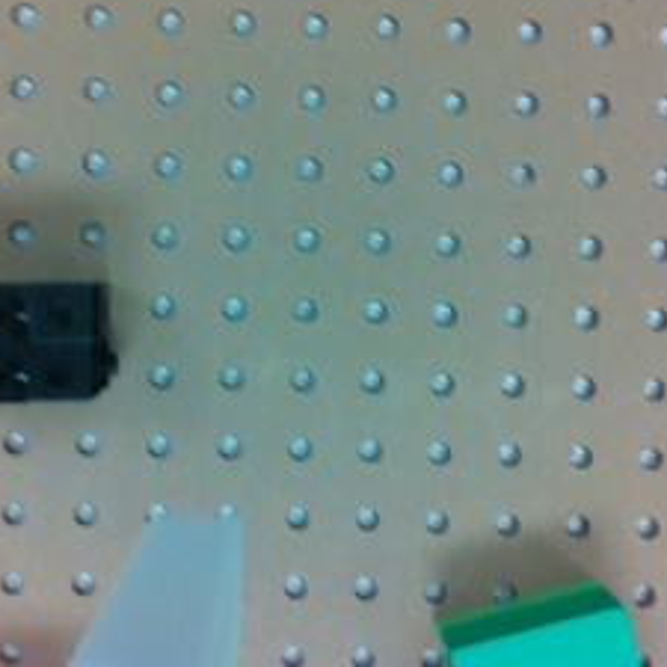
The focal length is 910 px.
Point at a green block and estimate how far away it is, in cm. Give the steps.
Pixel: (570, 626)
Endpoints: (440, 622), (626, 622)
Span in the image = 626 − 440 = 186 px
Physical span ≈ 6.2 cm
Distance = focal length × physical span ÷ span in the image = 910 × 6.2 ÷ 186 = 30.3 cm
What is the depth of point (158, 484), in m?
0.328
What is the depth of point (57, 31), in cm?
32.1
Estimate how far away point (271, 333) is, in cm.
32.6
